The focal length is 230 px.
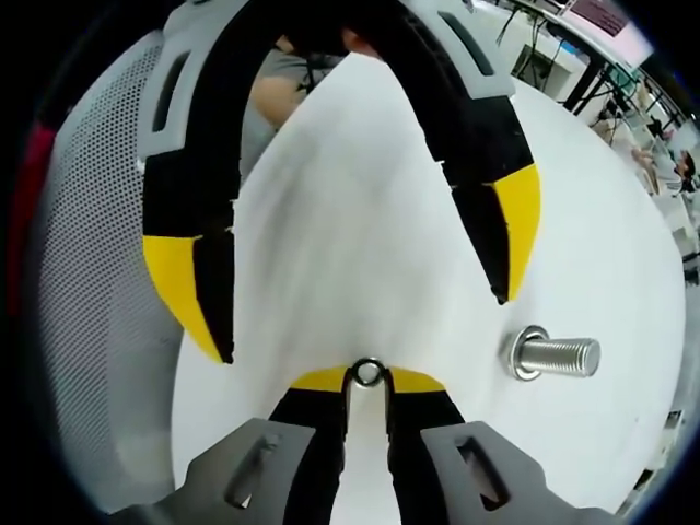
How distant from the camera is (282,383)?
0.397ft

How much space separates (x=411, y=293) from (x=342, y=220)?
63 mm

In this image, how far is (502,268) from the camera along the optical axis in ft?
0.217

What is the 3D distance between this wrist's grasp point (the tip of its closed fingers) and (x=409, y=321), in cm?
4.0

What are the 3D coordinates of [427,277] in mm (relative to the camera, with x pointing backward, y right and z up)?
(-135, 41, -6)

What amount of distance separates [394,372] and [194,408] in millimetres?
147

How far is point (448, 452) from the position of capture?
0.044m

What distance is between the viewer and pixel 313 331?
12.9cm

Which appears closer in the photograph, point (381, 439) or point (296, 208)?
point (381, 439)

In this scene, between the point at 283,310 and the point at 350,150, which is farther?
the point at 350,150

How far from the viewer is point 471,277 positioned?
134 mm

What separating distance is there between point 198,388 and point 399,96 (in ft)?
0.992

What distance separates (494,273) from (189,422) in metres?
0.214

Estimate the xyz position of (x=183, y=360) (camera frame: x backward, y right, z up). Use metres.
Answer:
(-0.124, -0.127, -0.068)

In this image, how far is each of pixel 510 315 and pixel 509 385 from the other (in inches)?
1.89

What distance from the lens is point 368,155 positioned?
0.159m

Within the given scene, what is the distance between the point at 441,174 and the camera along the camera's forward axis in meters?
0.154

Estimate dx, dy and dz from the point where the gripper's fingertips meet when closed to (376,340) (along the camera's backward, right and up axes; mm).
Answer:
(-1, 7, 20)

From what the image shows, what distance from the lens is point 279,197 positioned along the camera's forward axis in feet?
0.499

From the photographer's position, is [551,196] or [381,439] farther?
[551,196]

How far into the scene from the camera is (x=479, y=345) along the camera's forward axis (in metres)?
0.123

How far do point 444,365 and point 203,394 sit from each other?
161mm

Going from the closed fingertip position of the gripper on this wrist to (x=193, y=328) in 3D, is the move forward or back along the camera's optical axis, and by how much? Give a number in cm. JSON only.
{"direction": "back", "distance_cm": 6.8}

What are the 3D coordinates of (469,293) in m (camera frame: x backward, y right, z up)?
(-0.132, 0.069, -0.016)

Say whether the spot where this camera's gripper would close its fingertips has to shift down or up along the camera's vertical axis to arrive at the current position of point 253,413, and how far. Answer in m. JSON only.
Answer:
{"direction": "down", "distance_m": 0.032}
